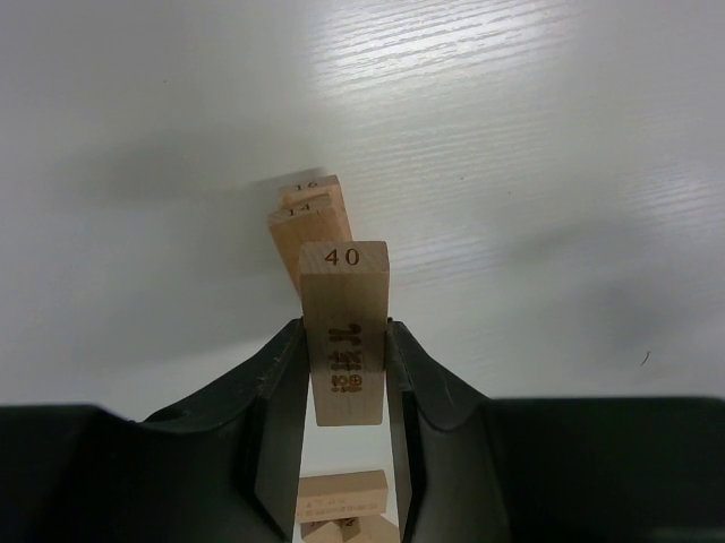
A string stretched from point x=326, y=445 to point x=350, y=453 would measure 1.7 cm.
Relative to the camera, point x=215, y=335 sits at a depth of 22.2 cm.
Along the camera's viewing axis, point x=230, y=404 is 7.7 cm out.
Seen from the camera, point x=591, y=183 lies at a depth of 21.6 cm.
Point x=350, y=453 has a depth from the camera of 27.5 cm.
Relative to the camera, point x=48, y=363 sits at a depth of 21.4 cm.
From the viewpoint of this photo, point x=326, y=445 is 26.8 cm away.
